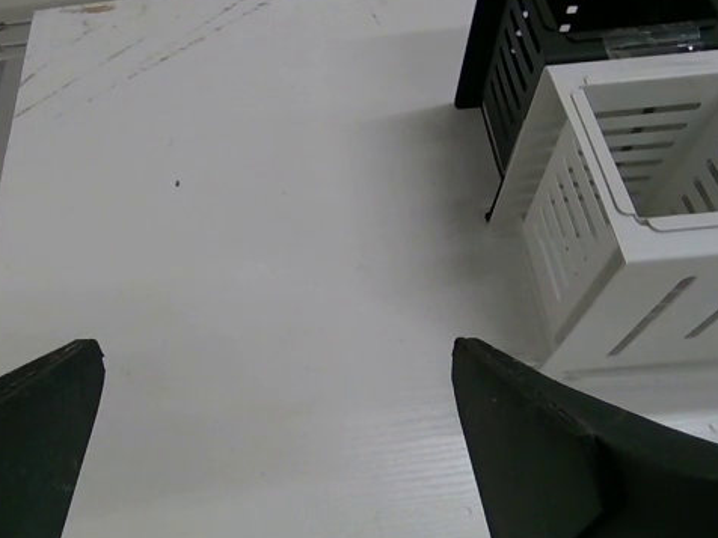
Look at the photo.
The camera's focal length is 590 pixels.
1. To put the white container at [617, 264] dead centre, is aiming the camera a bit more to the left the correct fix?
no
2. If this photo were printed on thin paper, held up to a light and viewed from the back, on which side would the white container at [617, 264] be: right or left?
left
